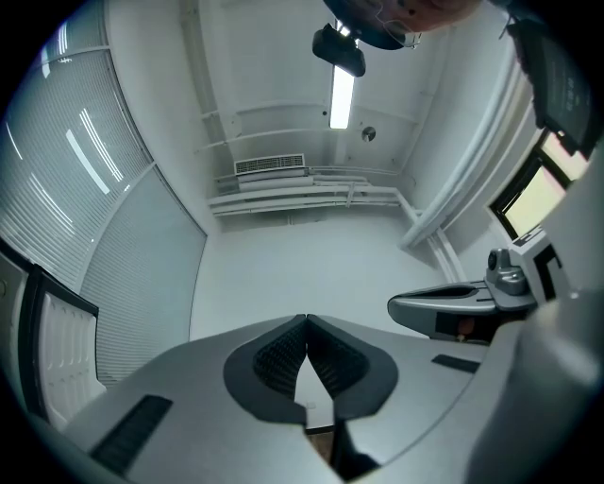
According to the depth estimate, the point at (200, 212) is 153 cm from the camera.
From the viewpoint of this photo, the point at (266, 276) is 167 cm away.
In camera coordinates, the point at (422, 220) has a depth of 144 cm.
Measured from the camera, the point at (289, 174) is 172 cm away.
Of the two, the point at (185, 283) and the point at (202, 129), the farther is the point at (202, 129).
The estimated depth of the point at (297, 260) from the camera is 180 cm.
